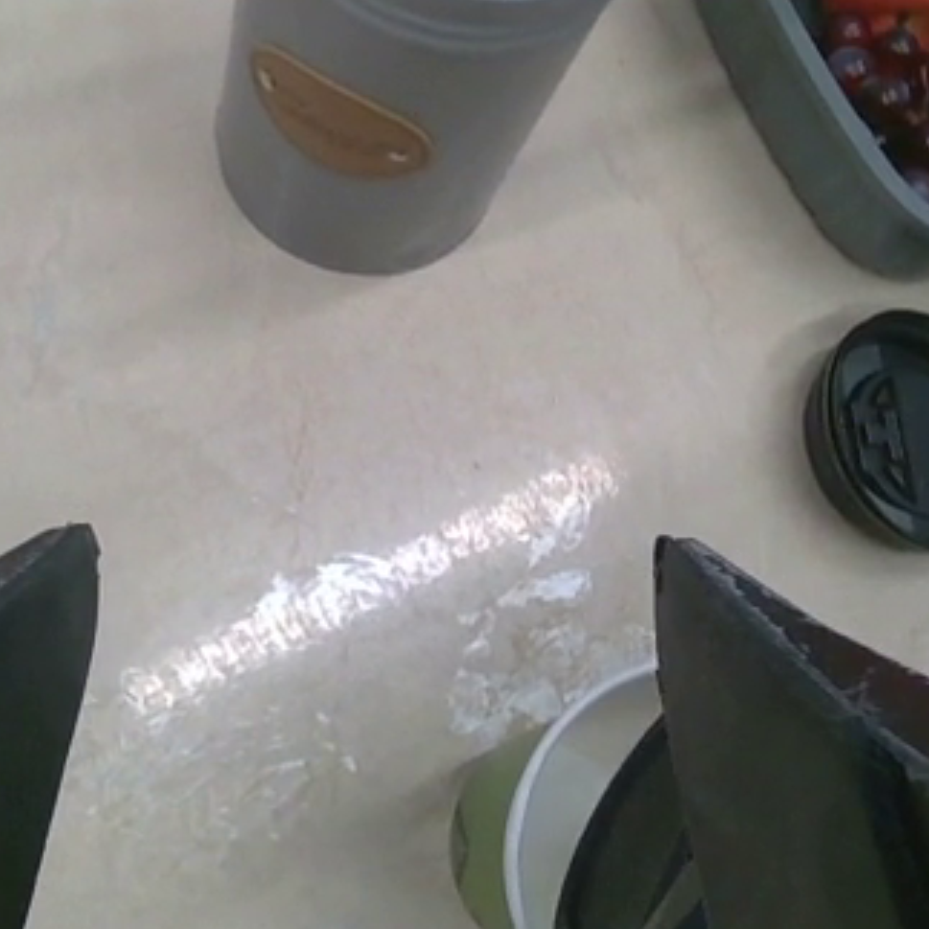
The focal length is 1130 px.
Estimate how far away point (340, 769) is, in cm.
34.3
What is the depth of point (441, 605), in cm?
36.8
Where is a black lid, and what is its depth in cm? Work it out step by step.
Pixel: (916, 421)
Opposite edges: (920, 314), (920, 547)
Apparent span = 547 - 314 = 233 px
Actual span ≈ 8.9 cm
Distance = focal length · actual span / apparent span = 1130 · 8.9 / 233 = 43.2 cm
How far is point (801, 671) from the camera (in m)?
0.098
